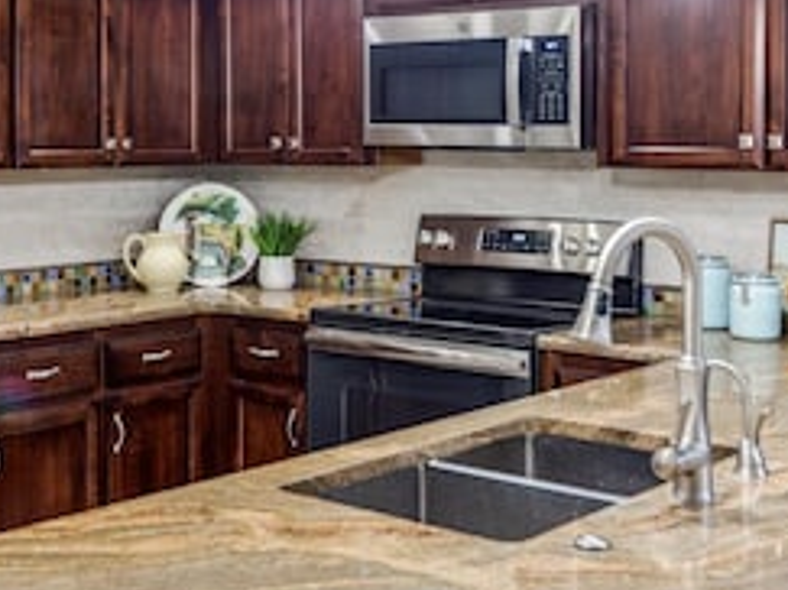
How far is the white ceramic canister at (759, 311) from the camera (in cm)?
372.5
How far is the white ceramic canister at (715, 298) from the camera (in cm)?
387.7
